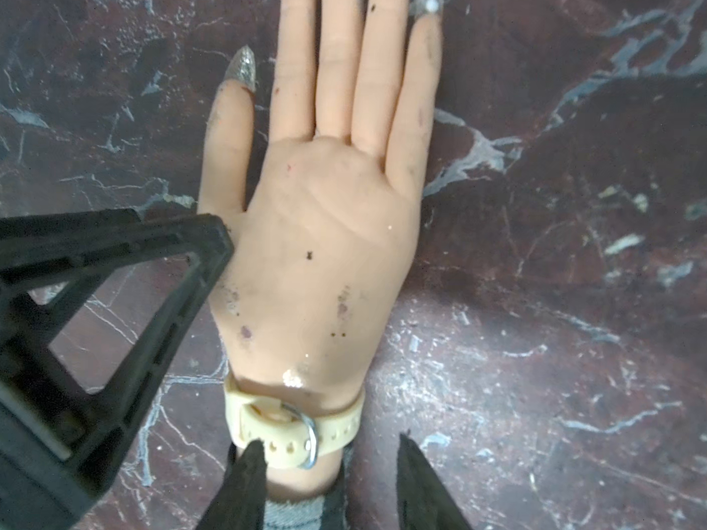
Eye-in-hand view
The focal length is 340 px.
From the hand's current position, the strap @ x=298, y=437 is to the left.
Along where the gripper points, the separation between its tips and the strap @ x=298, y=437 is 0.8 inches.
